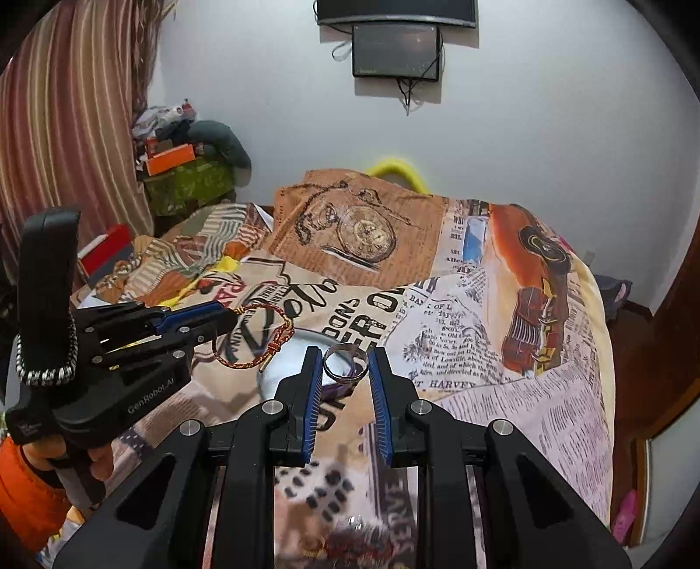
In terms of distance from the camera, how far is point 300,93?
44.96 inches

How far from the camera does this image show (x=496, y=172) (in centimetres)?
107.0

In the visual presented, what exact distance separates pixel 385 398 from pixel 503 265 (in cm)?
52.8

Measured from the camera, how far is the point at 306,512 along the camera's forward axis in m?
0.150

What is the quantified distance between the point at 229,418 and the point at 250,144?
5.300 ft

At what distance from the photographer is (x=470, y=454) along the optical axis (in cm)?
6.1

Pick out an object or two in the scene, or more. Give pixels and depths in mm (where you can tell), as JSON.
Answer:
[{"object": "bed", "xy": [502, 394], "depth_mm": 233}, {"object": "silver ring", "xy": [345, 369]}]

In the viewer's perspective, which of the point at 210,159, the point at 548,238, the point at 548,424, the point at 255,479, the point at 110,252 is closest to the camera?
the point at 255,479

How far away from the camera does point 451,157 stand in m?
1.119

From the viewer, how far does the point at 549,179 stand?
37.67 inches

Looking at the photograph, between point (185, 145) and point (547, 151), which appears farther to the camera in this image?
point (185, 145)

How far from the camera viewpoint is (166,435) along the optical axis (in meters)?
0.208

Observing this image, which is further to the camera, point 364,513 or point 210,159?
point 210,159

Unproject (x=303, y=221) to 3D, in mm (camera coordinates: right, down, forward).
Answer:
(-79, -143, 556)

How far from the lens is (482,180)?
1128mm

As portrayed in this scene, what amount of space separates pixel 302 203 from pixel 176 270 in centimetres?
50.2

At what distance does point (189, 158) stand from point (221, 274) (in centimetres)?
116.5

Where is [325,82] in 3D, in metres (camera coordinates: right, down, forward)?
(-0.077, -1.038, 1.070)
